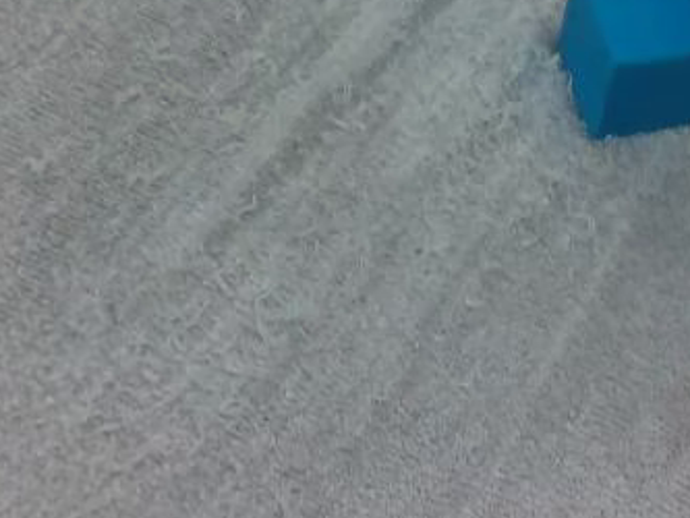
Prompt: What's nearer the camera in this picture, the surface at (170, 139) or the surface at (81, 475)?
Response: surface at (81, 475)

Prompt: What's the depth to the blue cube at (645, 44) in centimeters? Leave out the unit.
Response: 36.5

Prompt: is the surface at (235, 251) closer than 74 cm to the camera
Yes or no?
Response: Yes.

